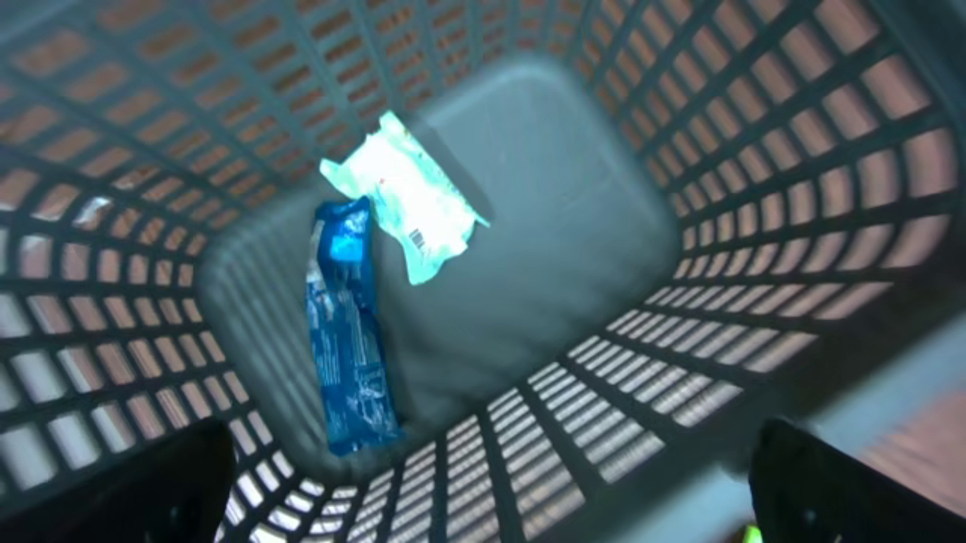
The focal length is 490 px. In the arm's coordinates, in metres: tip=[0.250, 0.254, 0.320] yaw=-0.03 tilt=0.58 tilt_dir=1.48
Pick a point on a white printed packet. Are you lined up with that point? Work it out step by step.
White printed packet: at (390, 172)
Going straight down, the gripper lands at: (469, 360)
Offset right in the picture ~ -0.063 m
Offset up in the picture ~ 0.143 m
Picture right, in the arm's axes = (cos(yaw), sin(yaw)) = (cos(-0.03), sin(-0.03)) = (1.000, -0.030)
Picture up, in the arm's axes = (-sin(yaw), cos(yaw)) = (0.030, 1.000)
Move = offset right * picture right + offset up * picture up = -0.063 * (1.000, -0.030) + 0.143 * (0.030, 1.000) = (-0.059, 0.145) m
New position = tip + move = (0.250, 0.254) + (-0.059, 0.145) = (0.191, 0.399) m
Length of the move = sqrt((-0.059)**2 + 0.145**2) = 0.157 m
Lined up (within 0.02 m)? 0.157 >= 0.02, so no
